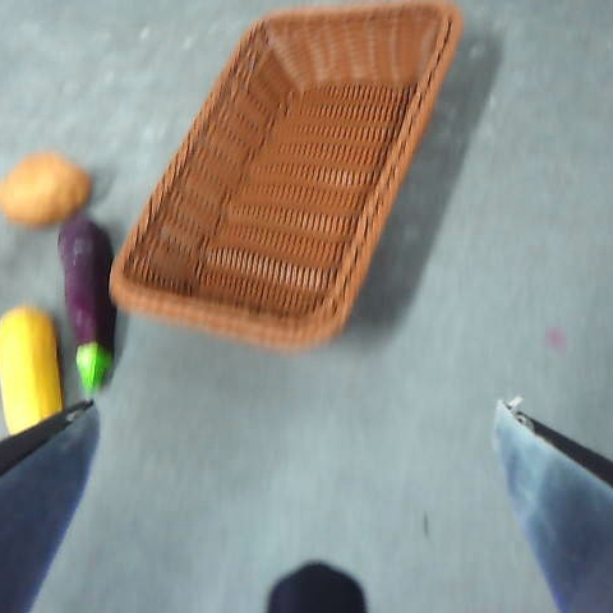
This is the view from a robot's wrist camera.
> Vector, fingertips to the purple eggplant, camera axes x forward, y right, z up, millimetres.
(351, -188, 70)
> Using the camera's axis convention (x forward, y right, z up), give the vector in millimetres that goes from the gripper's fingertips to the yellow corn cob.
(329, -227, -1)
